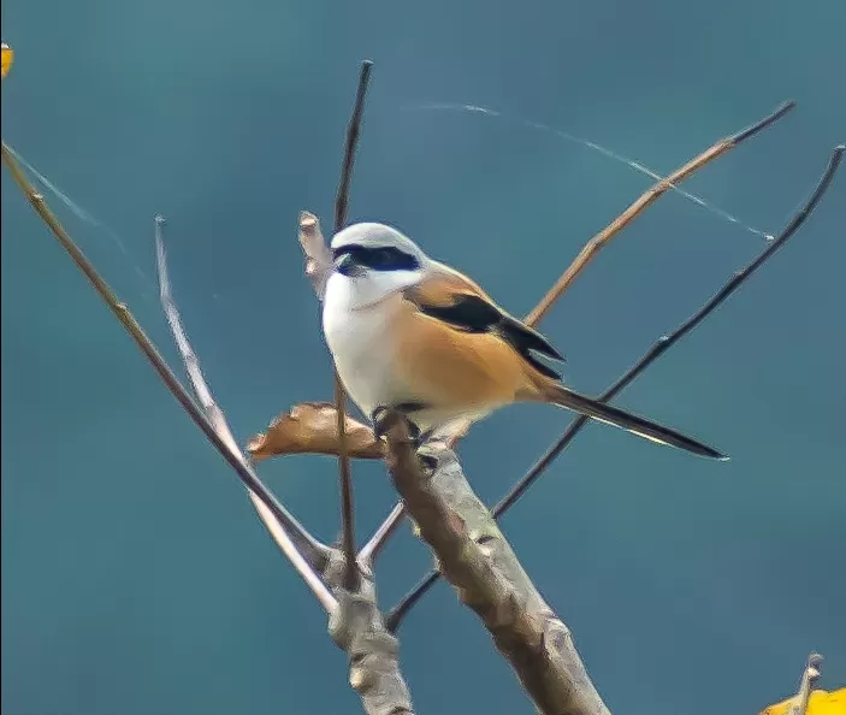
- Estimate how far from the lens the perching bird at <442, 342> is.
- 700 millimeters
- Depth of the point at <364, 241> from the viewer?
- 712 millimeters
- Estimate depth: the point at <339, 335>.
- 701 millimeters
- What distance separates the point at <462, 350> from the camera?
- 702 millimeters
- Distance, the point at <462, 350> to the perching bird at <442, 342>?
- 10 millimeters
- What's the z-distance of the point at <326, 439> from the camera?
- 750 millimeters
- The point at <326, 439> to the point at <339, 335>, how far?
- 68 millimeters
